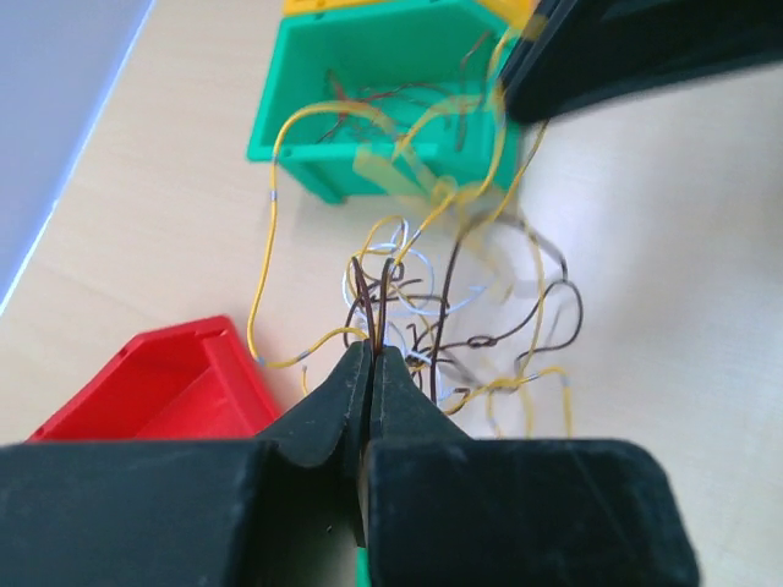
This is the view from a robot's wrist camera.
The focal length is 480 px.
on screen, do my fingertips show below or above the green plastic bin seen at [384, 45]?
below
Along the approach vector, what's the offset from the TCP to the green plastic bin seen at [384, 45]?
11.5 inches
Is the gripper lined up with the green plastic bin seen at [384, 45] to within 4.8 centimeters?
yes
